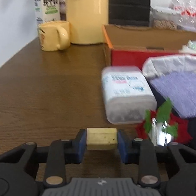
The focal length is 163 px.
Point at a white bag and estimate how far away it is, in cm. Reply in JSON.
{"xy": [173, 64], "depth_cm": 22.4}
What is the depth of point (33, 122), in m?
0.212
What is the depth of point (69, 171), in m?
0.152
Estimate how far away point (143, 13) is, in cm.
56.1
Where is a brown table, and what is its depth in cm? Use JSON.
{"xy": [27, 100], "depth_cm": 25.3}
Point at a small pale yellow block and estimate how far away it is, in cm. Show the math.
Position in the image: (102, 138)
Opposite edges: (101, 128), (101, 150)
Apparent span = 150 - 128 = 22 px
True span ≈ 1.9 cm
Distance = focal length * true span / apparent span = 163 * 1.9 / 22 = 14.1 cm
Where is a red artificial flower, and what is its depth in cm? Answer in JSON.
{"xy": [160, 128], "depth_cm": 15.5}
